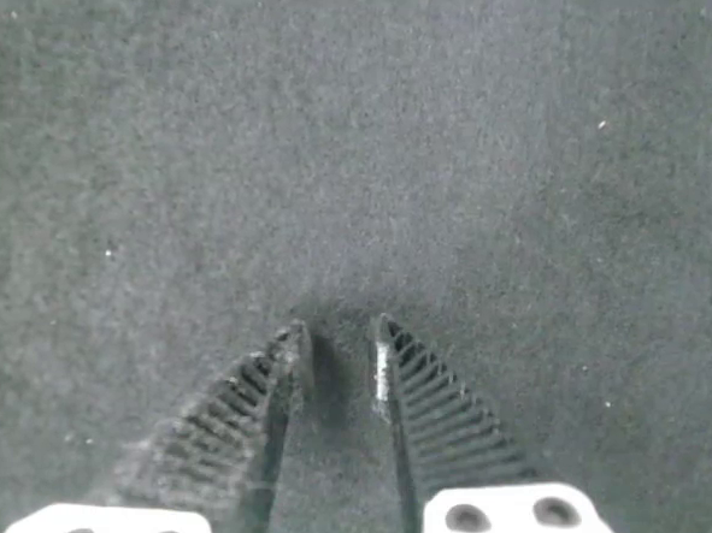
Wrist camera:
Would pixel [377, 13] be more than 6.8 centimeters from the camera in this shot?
yes
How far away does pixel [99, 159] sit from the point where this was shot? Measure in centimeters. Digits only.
12.1
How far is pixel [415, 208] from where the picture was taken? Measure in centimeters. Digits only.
12.9
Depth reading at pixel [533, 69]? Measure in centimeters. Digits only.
12.9
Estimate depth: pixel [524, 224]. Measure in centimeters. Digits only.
13.2
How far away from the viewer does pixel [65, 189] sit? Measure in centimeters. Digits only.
12.0
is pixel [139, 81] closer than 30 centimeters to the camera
yes
